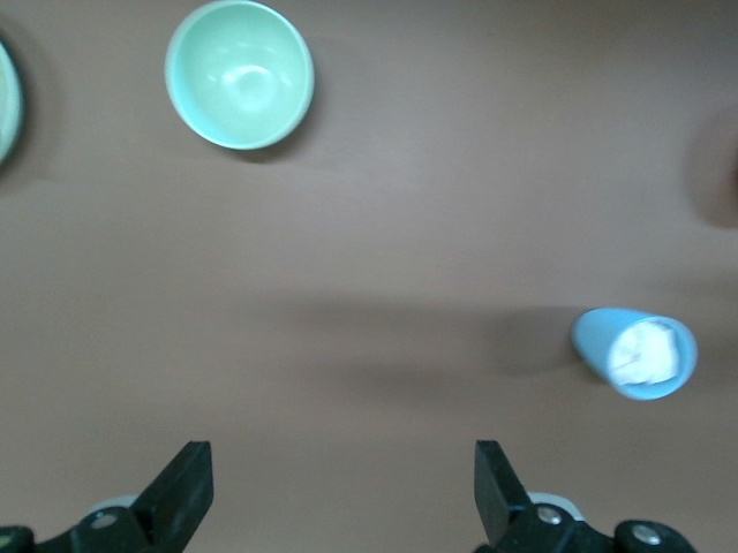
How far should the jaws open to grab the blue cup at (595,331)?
7.9 cm
